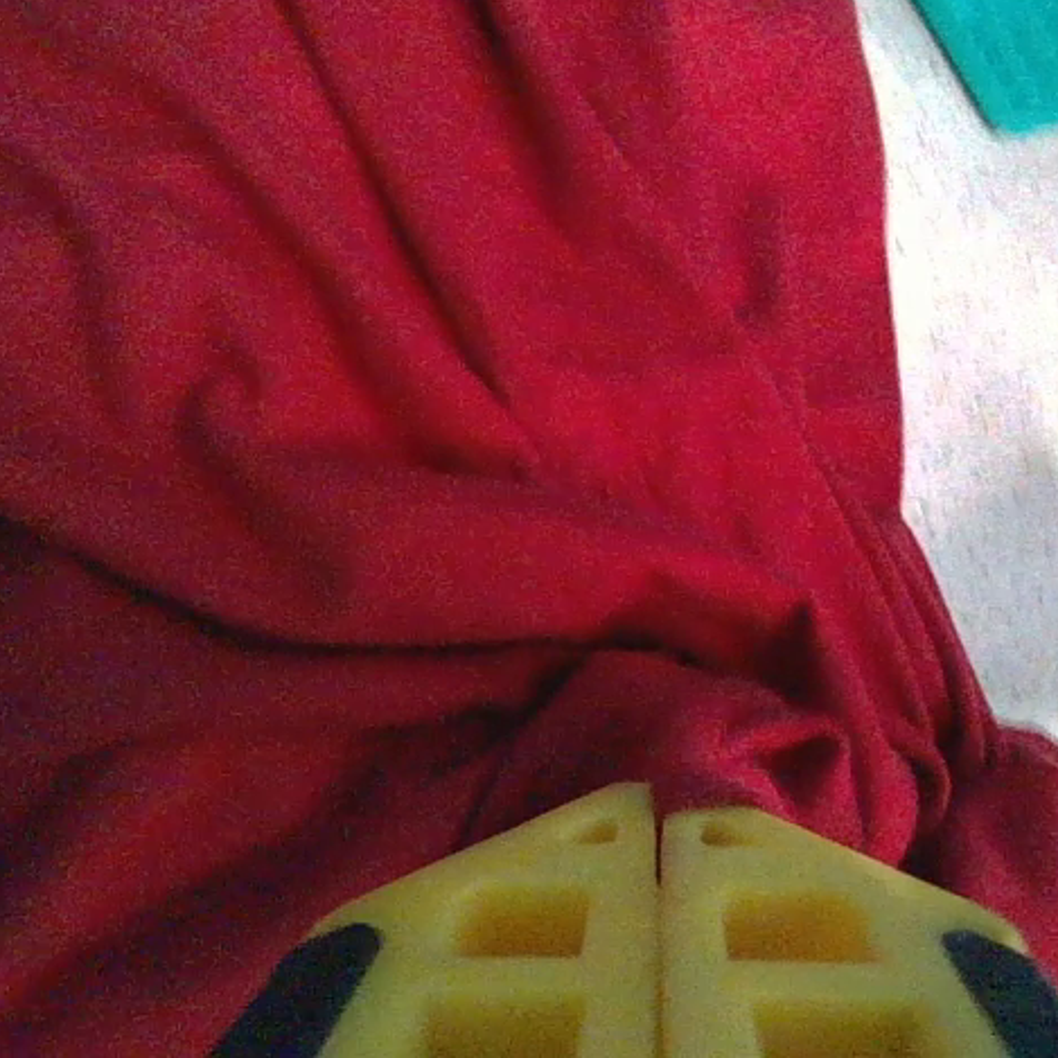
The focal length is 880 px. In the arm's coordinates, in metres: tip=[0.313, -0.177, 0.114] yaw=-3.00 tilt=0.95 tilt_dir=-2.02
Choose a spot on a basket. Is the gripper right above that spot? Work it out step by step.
Basket: at (1047, 48)
Spot straight below the gripper: (374, 804)
Gap right in the image: about 0.235 m
Gap up in the image: about 0.280 m
Image right, in the arm's axes = (cos(yaw), sin(yaw)) = (cos(-3.00), sin(-3.00)) = (-0.990, -0.141)
Image up, in the arm's axes = (-sin(yaw), cos(yaw)) = (0.141, -0.990)
Move = gap right * image right + gap up * image up = 0.235 * (-0.990, -0.141) + 0.280 * (0.141, -0.990) = (-0.193, -0.310) m
New position = tip + move = (0.313, -0.177) + (-0.193, -0.310) = (0.120, -0.487) m
Length of the move = sqrt((-0.193)^2 + (-0.310)^2) = 0.365 m
Lined up (within 0.02 m)? 0.365 >= 0.02, so no
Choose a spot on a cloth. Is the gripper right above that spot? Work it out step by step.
Cloth: at (411, 425)
Spot straight below the gripper: (374, 804)
Gap right in the image: about -0.002 m
Gap up in the image: about 0.068 m
Image right, in the arm's axes = (cos(yaw), sin(yaw)) = (cos(-3.00), sin(-3.00)) = (-0.990, -0.141)
Image up, in the arm's axes = (-sin(yaw), cos(yaw)) = (0.141, -0.990)
Move = gap right * image right + gap up * image up = -0.002 * (-0.990, -0.141) + 0.068 * (0.141, -0.990) = (0.012, -0.067) m
New position = tip + move = (0.313, -0.177) + (0.012, -0.067) = (0.325, -0.244) m
Length of the move = sqrt(0.012^2 + (-0.067)^2) = 0.068 m
Lined up (within 0.02 m)? 0.068 >= 0.02, so no
